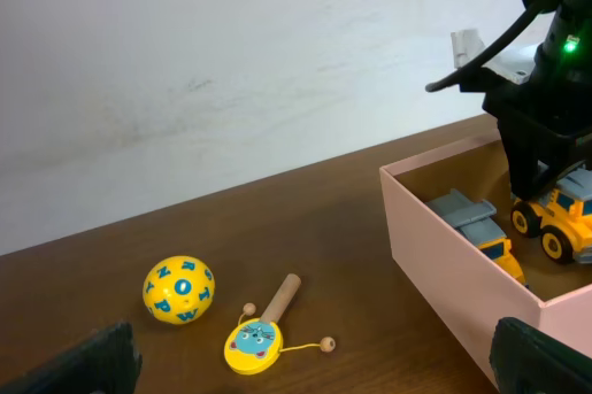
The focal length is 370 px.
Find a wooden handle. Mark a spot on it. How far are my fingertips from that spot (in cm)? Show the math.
Where the fingertips would meet: pixel (314, 340), depth ≈ 9.5 cm
Wooden handle: pixel (283, 298), depth ≈ 34.6 cm
Forward = object depth - fingertip depth = 34.6 - 9.5 = 25.1 cm
Right of the fingertips ≈ -3.2 cm
Down from the fingertips ≈ 5.0 cm
Distance = √(forward² + right² + down²) = √(25.1² + (-3.2)² + 5.0²) = 25.8 cm
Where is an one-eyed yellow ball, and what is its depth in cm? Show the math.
Position in the image: (181, 280)
Opposite edges: (155, 266), (202, 313)
Span in pixels = √((202 - 155)² + (313 - 266)²) = 66 px
True span ≈ 6.1 cm
Depth = focal length · true span / span in pixels = 370 · 6.1 / 66 = 34.2 cm
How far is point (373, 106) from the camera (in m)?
0.608
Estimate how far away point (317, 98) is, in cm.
58.5
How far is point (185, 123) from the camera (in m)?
0.562
